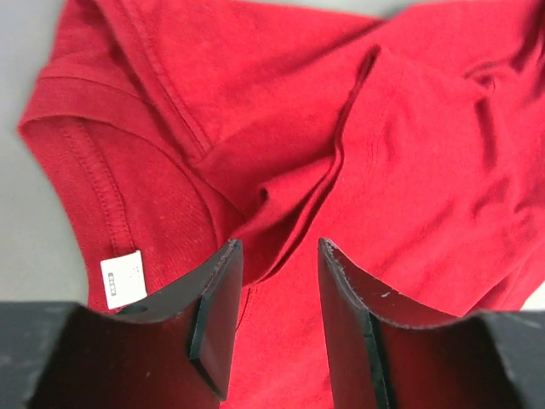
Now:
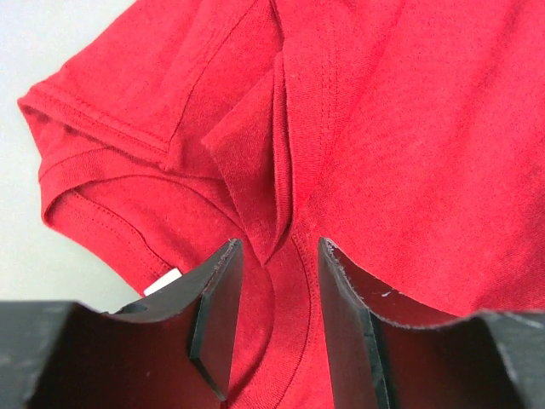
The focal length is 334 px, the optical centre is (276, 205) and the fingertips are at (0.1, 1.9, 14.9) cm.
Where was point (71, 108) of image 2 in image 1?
[139, 44]
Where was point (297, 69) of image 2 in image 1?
[346, 177]
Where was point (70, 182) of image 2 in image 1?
[84, 110]
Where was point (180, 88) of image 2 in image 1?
[249, 110]
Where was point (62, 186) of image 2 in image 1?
[73, 108]
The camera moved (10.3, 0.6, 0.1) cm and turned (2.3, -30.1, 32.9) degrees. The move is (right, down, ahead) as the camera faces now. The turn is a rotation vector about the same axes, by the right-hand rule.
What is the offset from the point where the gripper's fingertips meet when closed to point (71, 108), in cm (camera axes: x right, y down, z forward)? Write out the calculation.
In image 1: (139, 44)
Lens distortion: small
Without the rotation = (139, 44) rotated by (-2.3, 30.1, -32.9) degrees = (261, 118)
Disparity in x = 261 − 71 = 190 px
Pixels from centre = 261 − 276 = -15 px
Depth = (focal length × move right − pixels from centre × move ahead) ÷ disparity = (334 × 10.3 − (-15) × 0.1) ÷ 190 = (3440.2 − (-1.5)) ÷ 190 = 3441.7 ÷ 190 = 18.1 cm
Right of the camera ≈ -11.3 cm
Down from the camera ≈ -5.3 cm
Offset = (right, down, depth) − fingertips = (-11.3, -5.3, 18.1) − (0.1, 1.9, 14.9) = (-11.4, -7.2, 3.2) cm
Would the fingertips close on that exact spot? no
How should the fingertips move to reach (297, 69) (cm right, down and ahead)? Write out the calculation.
In image 1: (346, 177)
Lens distortion: small
Without the rotation = (346, 177) rotated by (-2.3, 30.1, -32.9) degrees = (527, 82)
Disparity in x = 527 − 297 = 230 px
Pixels from centre = 527 − 276 = 251 px
Depth = (focal length × move right − pixels from centre × move ahead) ÷ disparity = (334 × 10.3 − 251 × 0.1) ÷ 230 = (3440.2 − 25.1) ÷ 230 = 3415.1 ÷ 230 = 14.8 cm
Right of the camera = (x − centre x) × depth ÷ focal length = (297 − 276) × 14.8 ÷ 334 = 0.9 cm
Down from the camera = (y − centre y) × depth ÷ focal length = (69 − 205) × 14.8 ÷ 334 = -6.0 cm
Offset = (right, down, depth) − fingertips = (0.9, -6.0, 14.8) − (0.1, 1.9, 14.9) = (0.8, -7.9, -0.1) cm
Would the fingertips close on that exact spot? no
